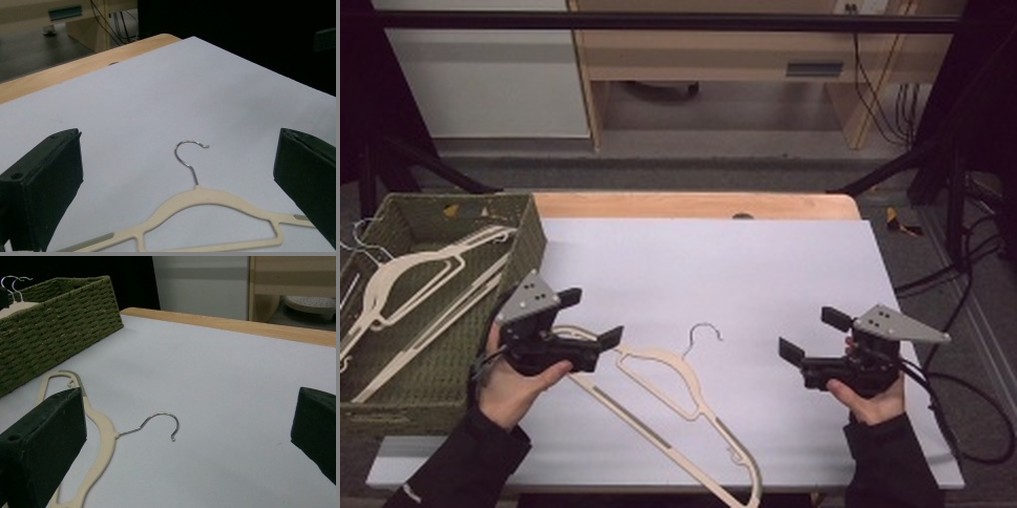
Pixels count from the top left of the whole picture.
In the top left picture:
**Compute the depth of point (123,152) in camera coordinates.
(1) 539 mm (2) 308 mm**
(2)

**Point (159,154) vs point (121,227): is the first one nearer the camera?
(1) Yes (2) No**
(2)

**how far apart point (65,108) and point (123,152)
(1) 250 mm (2) 133 mm**
(2)

**What's the camera depth reading for point (245,189)?
(1) 142 mm (2) 34 mm (3) 290 mm (4) 69 mm**
(3)

**Could you estimate how far point (76,171) is from the camera?
(1) 88 mm (2) 140 mm**
(1)

